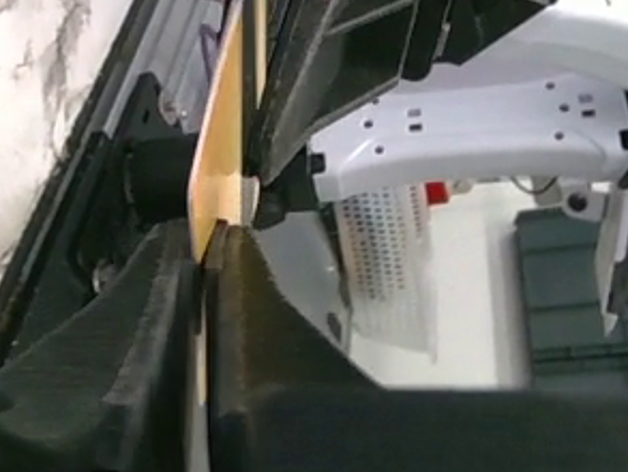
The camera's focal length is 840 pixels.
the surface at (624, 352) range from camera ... 2.721 m.
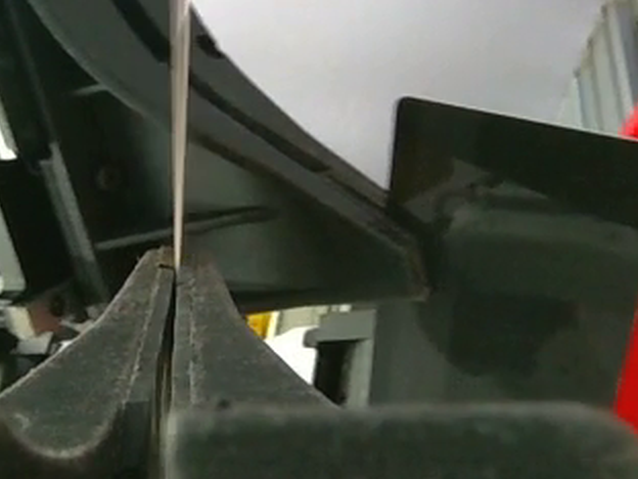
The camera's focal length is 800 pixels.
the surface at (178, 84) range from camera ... 0.189 m.
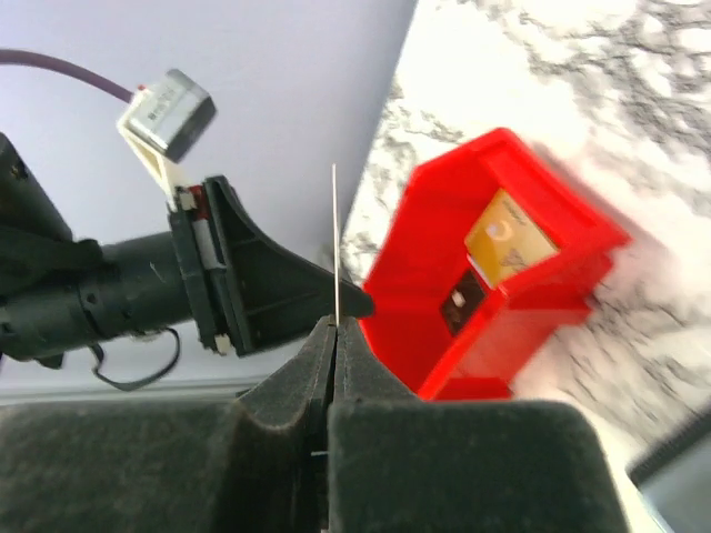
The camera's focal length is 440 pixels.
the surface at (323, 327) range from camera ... 0.131 m.
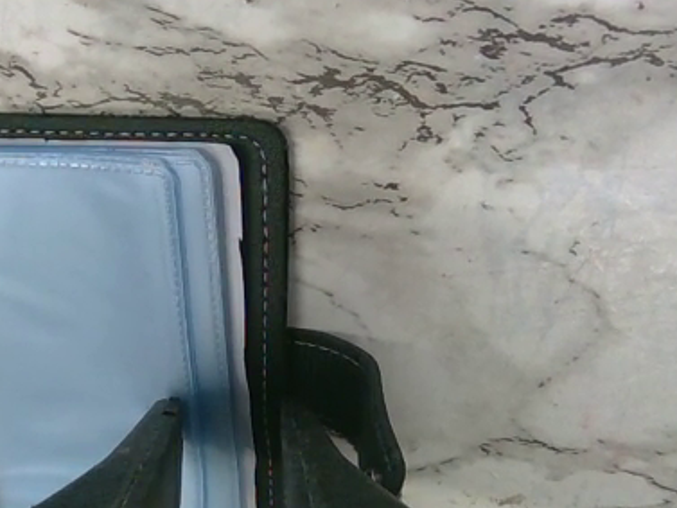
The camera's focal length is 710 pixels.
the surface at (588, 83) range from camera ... 0.119 m.
